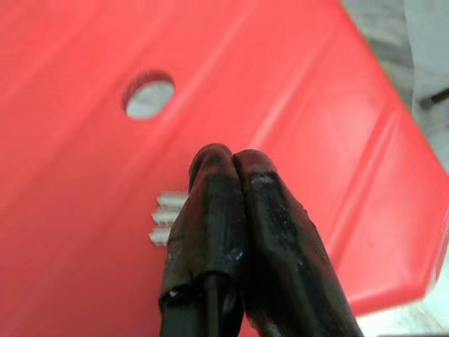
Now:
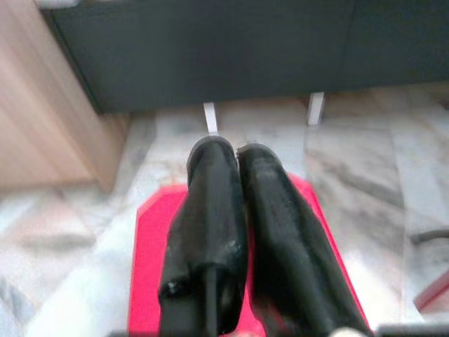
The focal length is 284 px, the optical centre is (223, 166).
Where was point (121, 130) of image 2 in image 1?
out of view
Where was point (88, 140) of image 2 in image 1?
out of view
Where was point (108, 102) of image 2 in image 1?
out of view
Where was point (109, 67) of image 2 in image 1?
out of view
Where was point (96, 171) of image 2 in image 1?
out of view
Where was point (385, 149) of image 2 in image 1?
out of view
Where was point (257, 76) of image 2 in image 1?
out of view
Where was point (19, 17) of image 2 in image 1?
out of view
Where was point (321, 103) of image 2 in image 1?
out of view
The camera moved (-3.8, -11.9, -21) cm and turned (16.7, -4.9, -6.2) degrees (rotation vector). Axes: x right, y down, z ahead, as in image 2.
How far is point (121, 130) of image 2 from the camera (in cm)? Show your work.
Match in image 1: out of view, so can't triangulate
Depth by eye ≈ 114.1 cm
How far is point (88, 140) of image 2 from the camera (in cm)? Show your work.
Match in image 1: out of view, so can't triangulate
Depth by eye ≈ 88.5 cm
